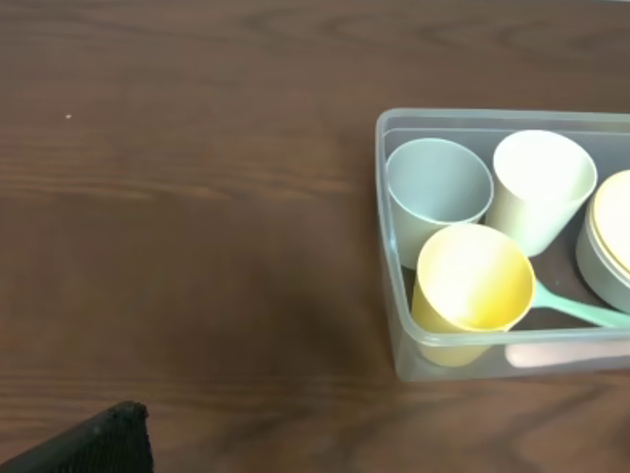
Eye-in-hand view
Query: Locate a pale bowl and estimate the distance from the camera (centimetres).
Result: (616, 287), 36.0 centimetres
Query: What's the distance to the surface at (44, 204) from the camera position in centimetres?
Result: 44.5 centimetres
